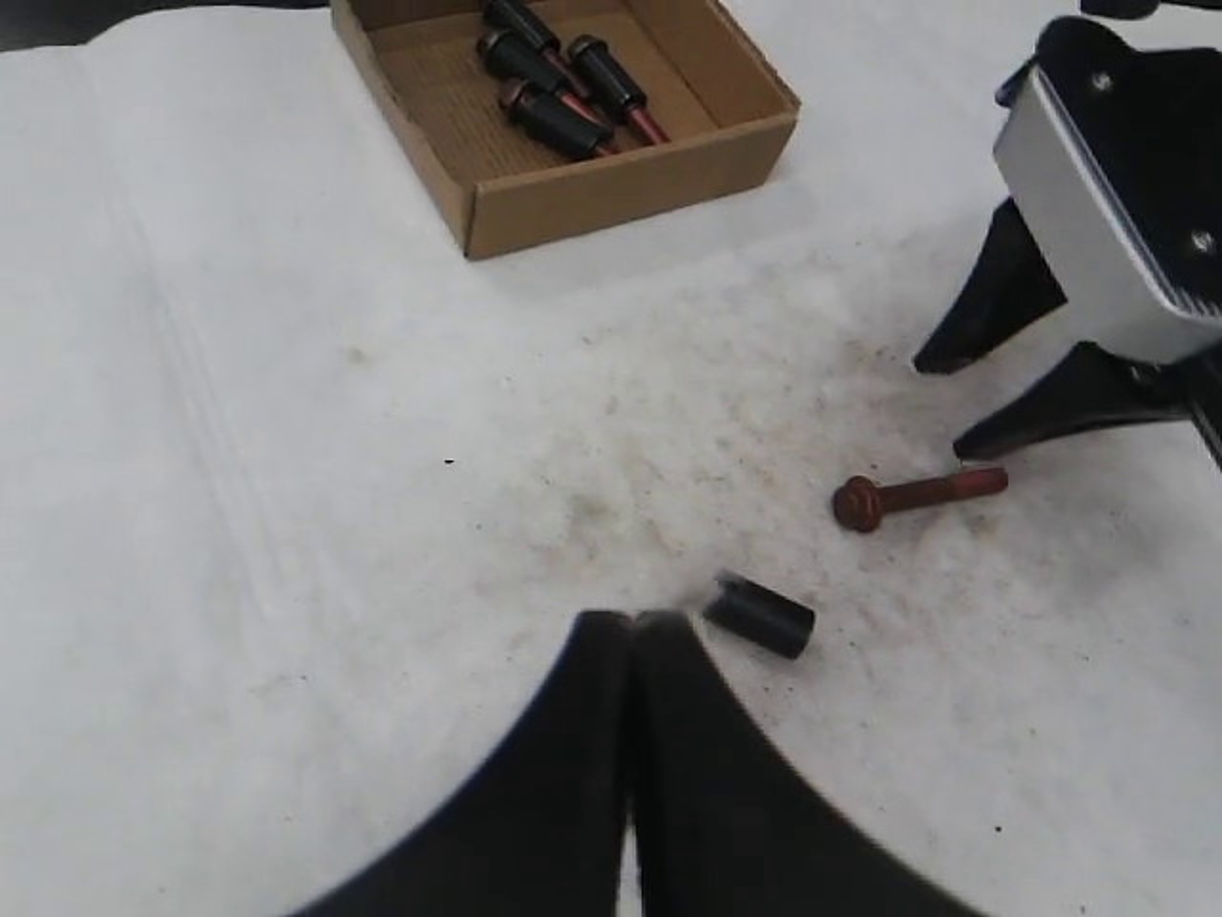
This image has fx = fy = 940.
Determine the physical width of the sleeve.
Answer: 1.8 cm
Estimate, in the real 3D scene, the distance from the bolt located at (915, 495) to the sleeve located at (760, 618).
(A) 4.9 cm (B) 8.4 cm
Answer: (B) 8.4 cm
What would a ruler say the sleeve is, lengthwise?
(A) 1.5 cm (B) 7.0 cm (C) 3.2 cm
Answer: (C) 3.2 cm
